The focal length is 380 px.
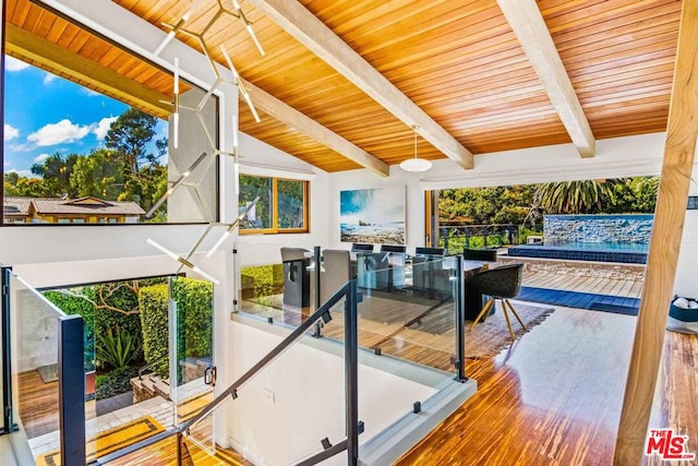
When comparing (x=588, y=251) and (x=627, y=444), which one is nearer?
(x=627, y=444)

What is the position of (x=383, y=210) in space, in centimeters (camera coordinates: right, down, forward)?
(72, -48, 794)

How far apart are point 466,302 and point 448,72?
2.82 meters

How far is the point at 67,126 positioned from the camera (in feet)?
12.5

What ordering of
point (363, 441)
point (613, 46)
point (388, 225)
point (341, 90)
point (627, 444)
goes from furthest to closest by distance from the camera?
point (388, 225), point (341, 90), point (613, 46), point (363, 441), point (627, 444)

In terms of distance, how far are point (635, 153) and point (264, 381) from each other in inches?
218

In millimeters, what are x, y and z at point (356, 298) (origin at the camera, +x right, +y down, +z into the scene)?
(38, 353, 2051)

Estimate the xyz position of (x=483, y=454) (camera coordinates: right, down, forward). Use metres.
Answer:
(0.79, 1.29, 2.21)

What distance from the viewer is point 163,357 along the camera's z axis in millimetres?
5609

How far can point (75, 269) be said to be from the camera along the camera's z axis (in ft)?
14.1

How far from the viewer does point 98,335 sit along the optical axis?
5484 mm

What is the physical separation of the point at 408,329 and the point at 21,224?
12.0 feet

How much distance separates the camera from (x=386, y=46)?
408 centimetres

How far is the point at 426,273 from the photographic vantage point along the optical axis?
11.0 ft

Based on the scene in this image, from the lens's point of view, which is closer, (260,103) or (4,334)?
(4,334)

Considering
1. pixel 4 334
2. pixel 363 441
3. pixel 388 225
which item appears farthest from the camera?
pixel 388 225

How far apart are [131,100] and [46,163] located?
1.15 m

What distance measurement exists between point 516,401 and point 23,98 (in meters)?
4.97

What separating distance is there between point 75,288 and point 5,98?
216cm

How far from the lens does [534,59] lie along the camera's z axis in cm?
357

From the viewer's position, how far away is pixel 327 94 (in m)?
5.39

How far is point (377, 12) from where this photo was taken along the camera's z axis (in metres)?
3.62

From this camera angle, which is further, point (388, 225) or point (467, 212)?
point (467, 212)
